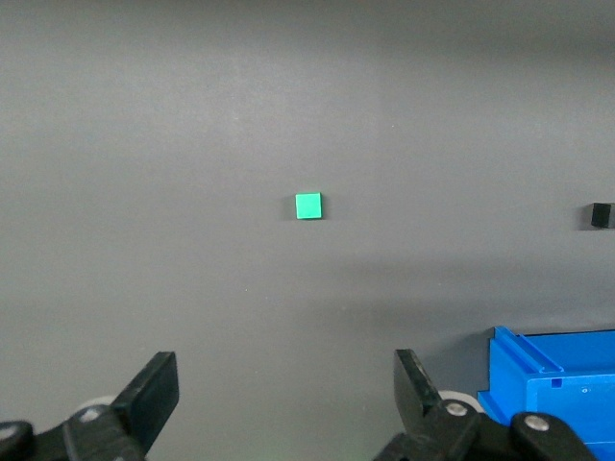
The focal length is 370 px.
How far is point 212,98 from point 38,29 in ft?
0.88

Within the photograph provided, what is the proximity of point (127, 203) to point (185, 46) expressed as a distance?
9.88 inches

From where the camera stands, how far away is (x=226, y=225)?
22.88 inches

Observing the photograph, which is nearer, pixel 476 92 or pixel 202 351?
pixel 476 92

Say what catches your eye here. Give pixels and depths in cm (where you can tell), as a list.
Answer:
- green cube [307, 206]: 55.2 cm
- black cube [602, 216]

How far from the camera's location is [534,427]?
0.09 metres

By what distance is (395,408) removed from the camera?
623mm

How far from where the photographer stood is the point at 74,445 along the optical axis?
0.304 feet

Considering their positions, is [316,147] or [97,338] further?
[97,338]

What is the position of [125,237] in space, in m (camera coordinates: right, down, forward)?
(-0.293, 0.005, 0.586)

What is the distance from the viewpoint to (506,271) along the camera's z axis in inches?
22.94

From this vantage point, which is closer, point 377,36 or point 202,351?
point 377,36

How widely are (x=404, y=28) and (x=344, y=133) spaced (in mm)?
168

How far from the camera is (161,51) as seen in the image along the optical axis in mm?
540

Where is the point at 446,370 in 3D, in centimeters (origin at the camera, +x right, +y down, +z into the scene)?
(22.4, 22.4, 61.0)

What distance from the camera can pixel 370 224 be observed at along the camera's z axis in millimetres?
576

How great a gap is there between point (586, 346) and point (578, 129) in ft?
1.06

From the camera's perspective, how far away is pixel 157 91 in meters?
0.55
